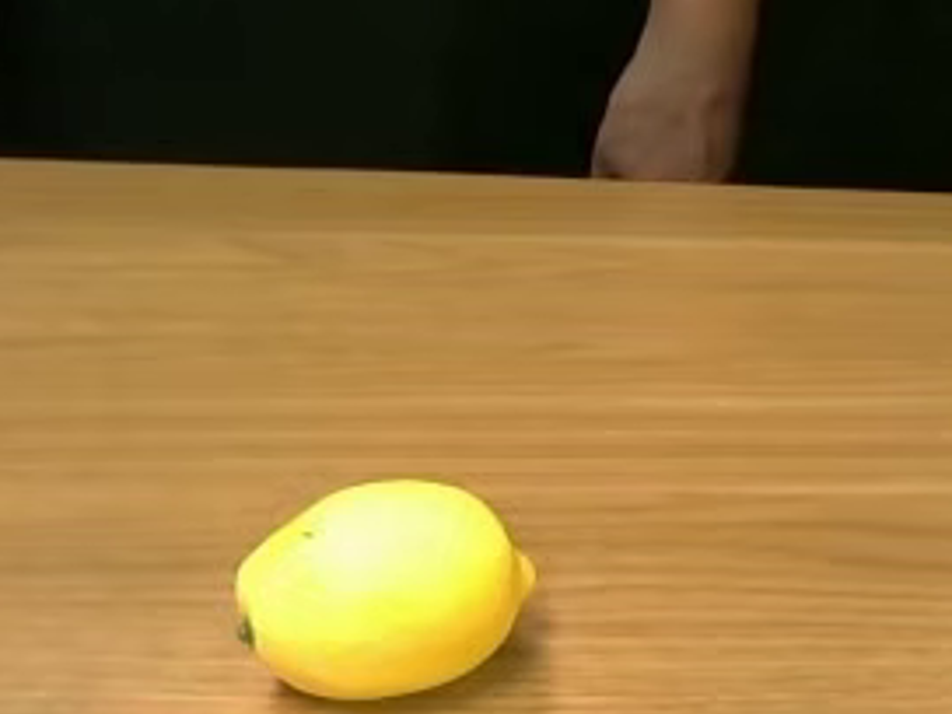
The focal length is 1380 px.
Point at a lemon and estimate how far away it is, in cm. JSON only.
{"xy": [390, 589], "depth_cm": 30.3}
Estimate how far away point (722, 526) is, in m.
0.394
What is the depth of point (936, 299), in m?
0.536
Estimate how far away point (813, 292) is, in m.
0.532
